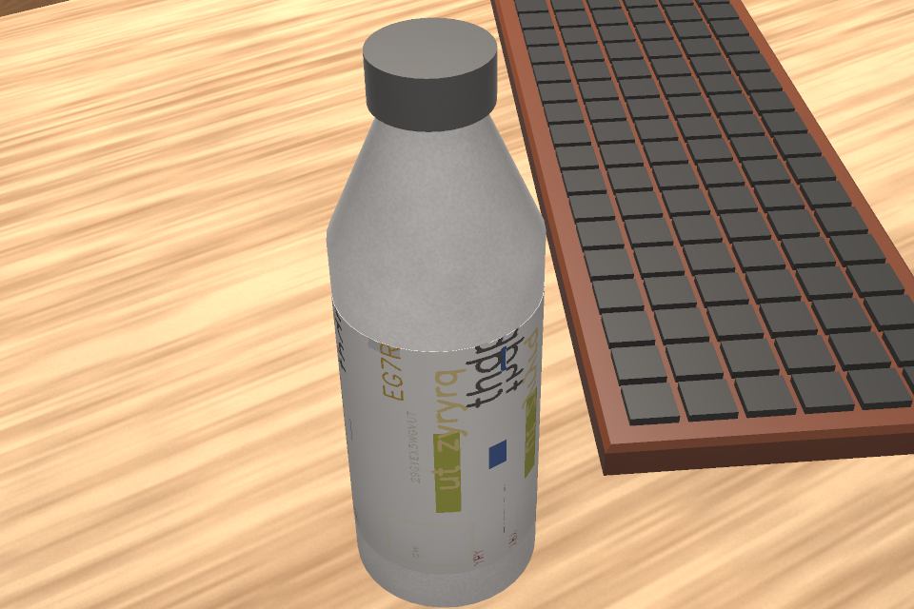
Guess how far the bottle near column 439, row 323 is from the lens. (Unit: metres) Return JSON.
Answer: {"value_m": 0.282}
For the log: distance between the keyboard near column 706, row 242 and the bottle near column 439, row 323? (Unit: metres) Return JSON.
Answer: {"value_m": 0.207}
Quick check: how far is the spot at column 764, row 270 from the spot at column 376, row 356? (Unit: metres) Return JSON.
Answer: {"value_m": 0.202}
Please report the distance between the lens and the keyboard near column 706, row 242. (Unit: metres) Return JSON.
Answer: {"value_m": 0.461}
Camera-to-spot at column 246, row 29 range? (Unit: metres) Return JSON.
Answer: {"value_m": 0.649}
Give me the direct distance from the spot at column 557, row 110 to the spot at column 63, row 384. (Unit: metres) Return JSON.
Answer: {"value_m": 0.245}
What is the depth value of the spot at column 845, row 127? (Unit: metres) Return JSON.
Answer: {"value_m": 0.557}
The spot at column 246, row 29 to the spot at column 845, row 127, how far? (Unit: metres) Return JSON.
Answer: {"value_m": 0.315}
